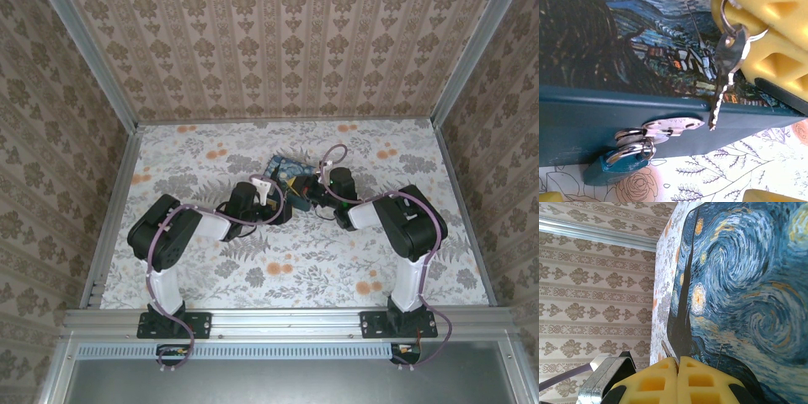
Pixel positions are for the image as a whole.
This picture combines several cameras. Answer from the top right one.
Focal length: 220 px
Sideways distance, fingertips to the padlock at (620,166)? Report lengths in inches.
Answer:
Left by 0.6 inches.
Does the key at (718,93) appear on the right-hand side relative to the gripper?
Answer:
Yes.
Could you work out the full three-part move from my fingertips to the hasp at (663,126)? Report lengths in inches.
Answer:
Right by 0.1 inches, up by 1.5 inches, back by 0.2 inches.
how much further forward from the fingertips to the padlock at (620,166)
Report lengths in inches.
Answer:
0.2 inches.
